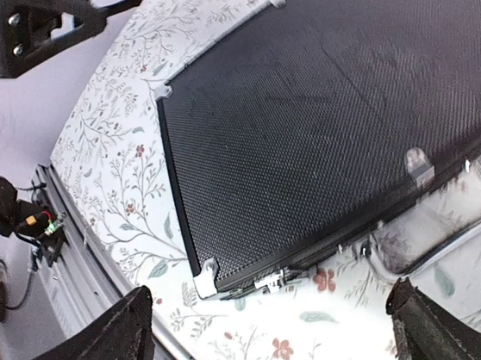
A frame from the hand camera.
> Tell me the sideways distance I'd have to cover to line up with the case @ (334, 110). In millimetres, please. Leave out the unit. Count right as positive.
38
> How far away does the case @ (334, 110) sit from the point where this was shot? In millimetres, please. Leave out the unit.
168
